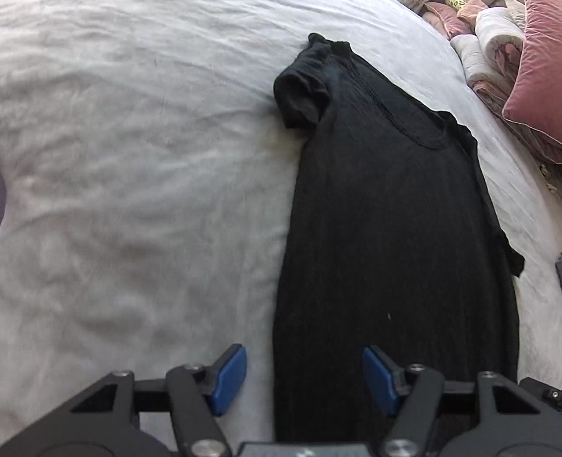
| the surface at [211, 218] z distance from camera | 0.183 m |
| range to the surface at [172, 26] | 0.269 m |
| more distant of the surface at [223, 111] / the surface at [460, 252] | the surface at [460, 252] |
